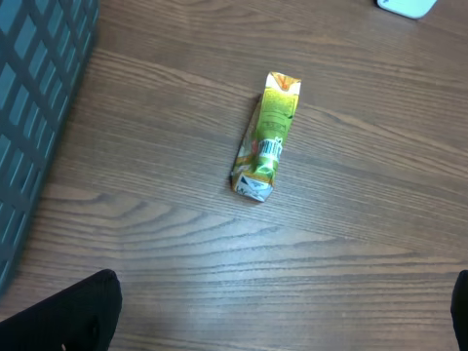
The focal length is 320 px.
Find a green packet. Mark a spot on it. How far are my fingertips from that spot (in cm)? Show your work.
Where the fingertips would meet: pixel (277, 288), depth ≈ 9.5 cm
Green packet: pixel (254, 170), depth ≈ 30.8 cm
Forward = object depth - fingertip depth = 30.8 - 9.5 = 21.3 cm
Right of the fingertips ≈ -2.4 cm
Down from the fingertips ≈ -3.9 cm
Distance = √(forward² + right² + down²) = √(21.3² + (-2.4)² + (-3.9)²) = 21.8 cm
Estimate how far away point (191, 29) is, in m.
0.392
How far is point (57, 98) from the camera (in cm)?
26.7
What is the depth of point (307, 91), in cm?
41.3
